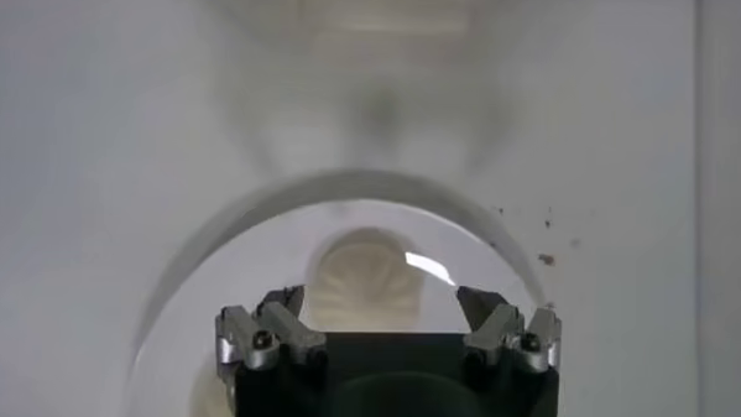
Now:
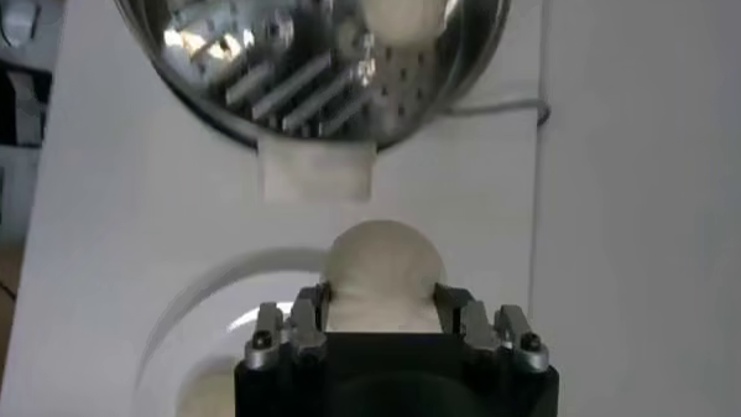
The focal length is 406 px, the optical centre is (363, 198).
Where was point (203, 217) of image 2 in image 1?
[211, 125]
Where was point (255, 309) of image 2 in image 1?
[304, 264]
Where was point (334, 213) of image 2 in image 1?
[413, 110]
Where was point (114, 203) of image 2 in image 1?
[71, 110]
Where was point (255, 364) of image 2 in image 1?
on the gripper
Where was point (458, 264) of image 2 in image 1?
[605, 181]
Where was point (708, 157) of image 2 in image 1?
out of view
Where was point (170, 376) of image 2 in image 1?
[179, 375]
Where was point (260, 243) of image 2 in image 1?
[303, 161]
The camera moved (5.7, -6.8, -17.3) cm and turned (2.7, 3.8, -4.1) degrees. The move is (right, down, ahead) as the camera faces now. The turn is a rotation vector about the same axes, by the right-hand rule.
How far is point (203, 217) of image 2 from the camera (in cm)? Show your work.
Match in image 1: (211, 125)
Lens distortion: small
Without the rotation = (211, 125) rotated by (-2.7, -3.8, 4.1) degrees = (186, 131)
Parallax in y = 131 − 217 = -86 px
Pixels from centre = 131 − 198 = -67 px
Depth = (focal length × move down − pixels from centre × move ahead) ÷ parallax = (406 × (-6.8) − (-67) × (-17.3)) ÷ (-86) = (-2760.8 − 1159.1) ÷ (-86) = -3919.9 ÷ (-86) = 45.6 cm
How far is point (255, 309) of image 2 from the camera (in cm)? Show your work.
Match in image 1: (304, 264)
Lens distortion: small
Without the rotation = (304, 264) rotated by (-2.7, -3.8, 4.1) degrees = (270, 279)
Parallax in y = 279 − 309 = -30 px
Pixels from centre = 279 − 198 = 81 px
Depth = (focal length × move down − pixels from centre × move ahead) ÷ parallax = (406 × (-6.8) − 81 × (-17.3)) ÷ (-30) = (-2760.8 − (-1401.3)) ÷ (-30) = -1359.5 ÷ (-30) = 45.3 cm
